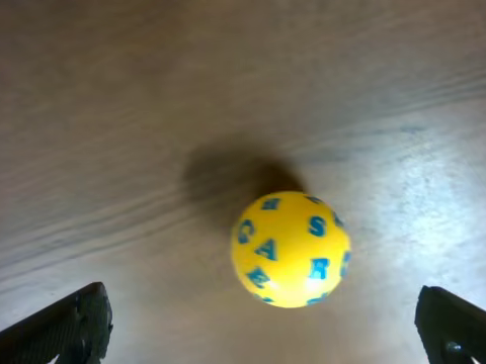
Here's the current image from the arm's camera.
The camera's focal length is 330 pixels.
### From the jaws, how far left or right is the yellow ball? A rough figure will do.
1 centimetre right

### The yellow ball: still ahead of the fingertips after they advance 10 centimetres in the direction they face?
no

